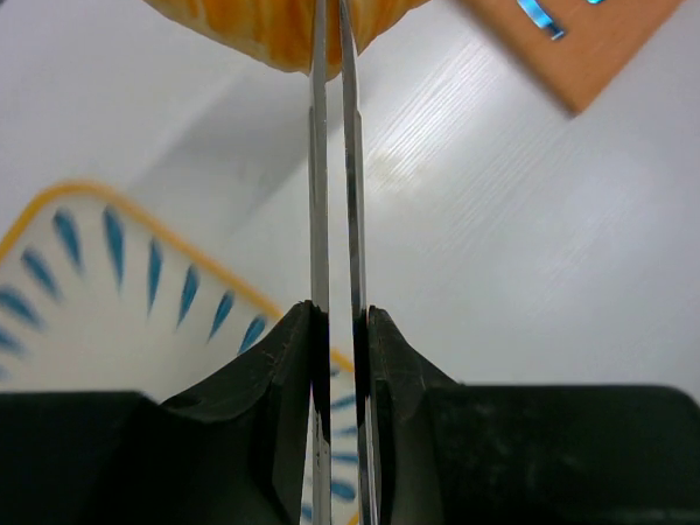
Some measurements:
How far apart, point to point, are the spot at <581, 376> and the spot at <455, 39>? Reply in plain English. Answer: In the real scene, the spot at <581, 376> and the spot at <455, 39> are separated by 30.9 cm, point to point.
Range to the spot at <425, 289>? Reply in plain English. Answer: The distance from the camera to the spot at <425, 289> is 38.2 cm.
Estimate how far from the lens the spot at <455, 39> is. Reply in plain English. Answer: From the viewpoint of this photo, the spot at <455, 39> is 36.5 cm away.
Is distance camera to the spot at <489, 268> smaller than 83 cm? Answer yes or no. Answer: Yes
